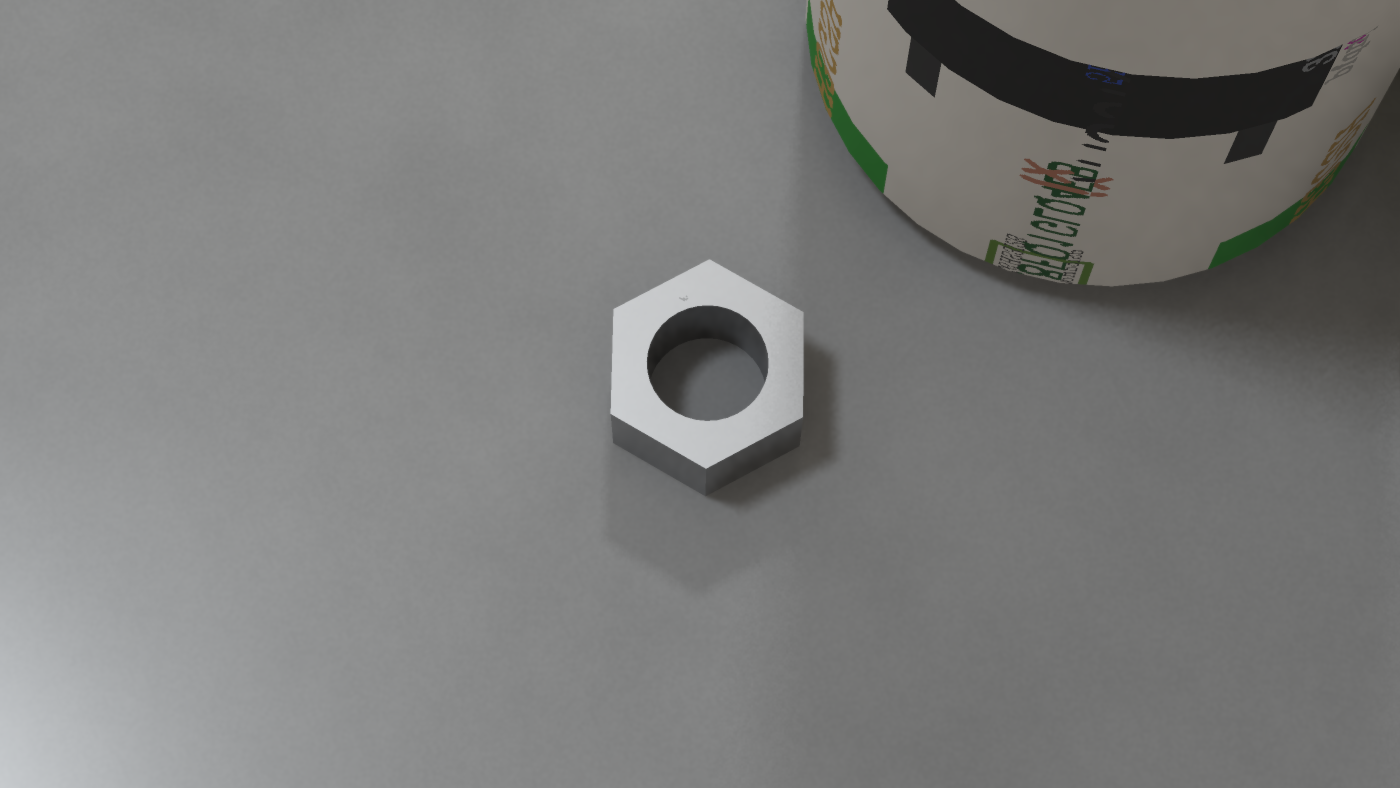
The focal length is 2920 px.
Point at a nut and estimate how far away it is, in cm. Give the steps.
Location: (712, 316)
Endpoints: (705, 495), (709, 259)
Apparent size = √((709 - 705)² + (495 - 259)²) = 236 px
True size ≈ 3.2 cm
Distance from the camera = focal length · true size / apparent size = 2920 · 3.2 / 236 = 39.6 cm
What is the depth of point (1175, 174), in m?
0.365
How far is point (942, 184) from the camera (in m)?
0.389
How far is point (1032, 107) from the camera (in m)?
0.353
